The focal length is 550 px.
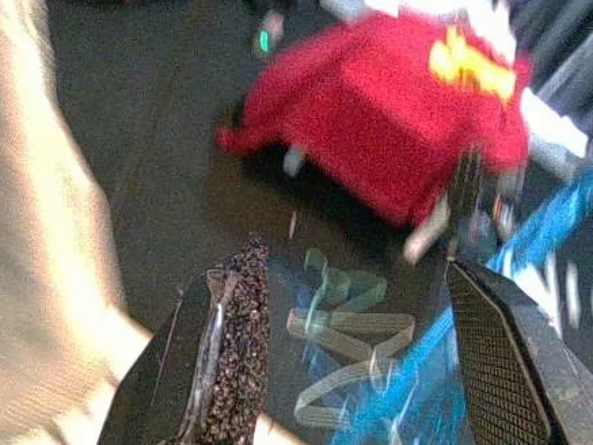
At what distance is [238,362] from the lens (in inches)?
3.14

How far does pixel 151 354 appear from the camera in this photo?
0.279 feet

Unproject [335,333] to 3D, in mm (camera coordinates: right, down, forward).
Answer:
(82, 233, 1176)

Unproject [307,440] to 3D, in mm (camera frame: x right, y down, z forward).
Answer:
(19, 386, 996)

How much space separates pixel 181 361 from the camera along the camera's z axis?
77 millimetres

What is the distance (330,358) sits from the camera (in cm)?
112.4

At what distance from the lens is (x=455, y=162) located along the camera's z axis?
1208 mm

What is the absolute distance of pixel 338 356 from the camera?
1.14 metres

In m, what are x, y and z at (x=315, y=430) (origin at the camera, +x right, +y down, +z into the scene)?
(0.034, 0.376, 1.012)

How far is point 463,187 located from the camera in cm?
119.0

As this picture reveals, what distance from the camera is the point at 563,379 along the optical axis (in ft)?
0.25

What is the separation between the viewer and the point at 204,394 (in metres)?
0.07
